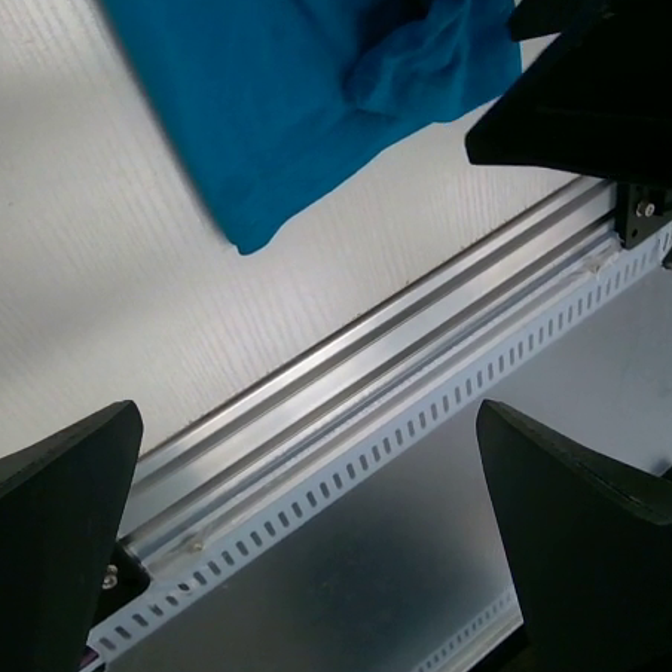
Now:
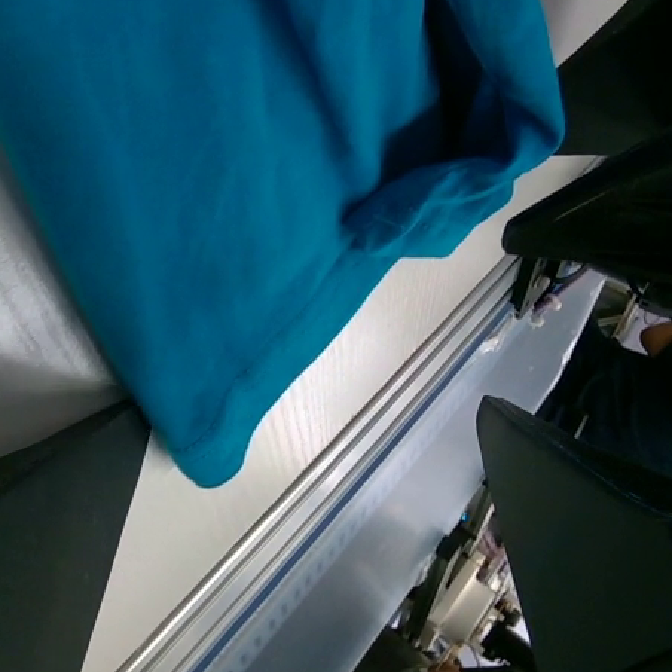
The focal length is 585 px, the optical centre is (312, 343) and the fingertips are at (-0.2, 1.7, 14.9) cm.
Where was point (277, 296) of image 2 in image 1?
[287, 129]
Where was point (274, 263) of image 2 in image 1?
[281, 103]
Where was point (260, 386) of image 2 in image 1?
[280, 190]
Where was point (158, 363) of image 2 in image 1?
[199, 148]
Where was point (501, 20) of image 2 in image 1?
out of view
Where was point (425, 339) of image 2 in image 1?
[491, 235]
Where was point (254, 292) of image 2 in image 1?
[267, 121]
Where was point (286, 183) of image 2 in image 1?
[280, 48]
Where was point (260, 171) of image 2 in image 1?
[256, 36]
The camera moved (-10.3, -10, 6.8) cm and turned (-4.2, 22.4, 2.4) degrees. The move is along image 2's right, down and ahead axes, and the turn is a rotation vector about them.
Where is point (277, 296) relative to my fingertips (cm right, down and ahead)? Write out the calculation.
In image 1: (287, 129)
Lens distortion: small
With the camera's turn undone = (287, 129) rotated by (4.2, -22.4, -2.4) degrees = (24, 59)
Parallax in x = 24 − 277 = -253 px
Pixels from centre = 24 − 312 = -288 px
Depth = (focal length × move right − pixels from centre × move ahead) / parallax = (585 × (-10.3) − (-288) × 6.8) / (-253) = (-6025.5 − (-1958.4)) / (-253) = -4067.1 / (-253) = 16.1 cm
Right of the camera = (x − centre x) × depth / focal length = (277 − 312) × 16.1 / 585 = -1.0 cm
Down from the camera = (y − centre y) × depth / focal length = (296 − 343) × 16.1 / 585 = -1.3 cm
From the fingertips = (right, down, depth) − fingertips = (-1.0, -1.3, 16.1) − (-0.2, 1.7, 14.9) = (-0.8, -3.0, 1.2) cm
Would the fingertips close on that exact spot? no
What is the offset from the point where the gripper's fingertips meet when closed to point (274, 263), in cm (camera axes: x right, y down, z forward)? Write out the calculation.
In image 1: (281, 103)
Lens distortion: small
With the camera's turn undone = (281, 103) rotated by (4.2, -22.4, -2.4) degrees = (15, 27)
Parallax in x = 15 − 274 = -259 px
Pixels from centre = 15 − 312 = -297 px
Depth = (focal length × move right − pixels from centre × move ahead) / parallax = (585 × (-10.3) − (-297) × 6.8) / (-259) = (-6025.5 − (-2019.6)) / (-259) = -4005.9 / (-259) = 15.5 cm
Right of the camera = (x − centre x) × depth / focal length = (274 − 312) × 15.5 / 585 = -1.0 cm
Down from the camera = (y − centre y) × depth / focal length = (263 − 343) × 15.5 / 585 = -2.1 cm
From the fingertips = (right, down, depth) − fingertips = (-1.0, -2.1, 15.5) − (-0.2, 1.7, 14.9) = (-0.8, -3.8, 0.6) cm
Would the fingertips close on that exact spot? no
